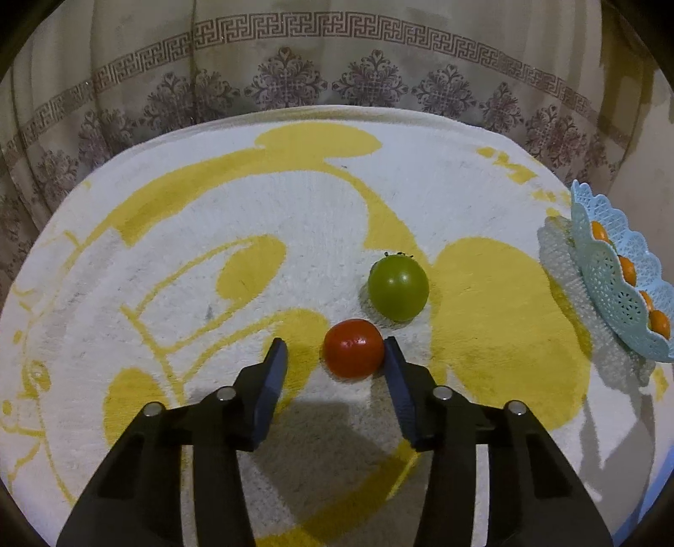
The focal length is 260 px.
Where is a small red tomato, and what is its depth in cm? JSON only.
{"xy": [354, 344], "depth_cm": 10.9}
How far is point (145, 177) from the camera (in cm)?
22.0
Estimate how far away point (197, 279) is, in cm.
15.1
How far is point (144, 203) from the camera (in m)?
0.189
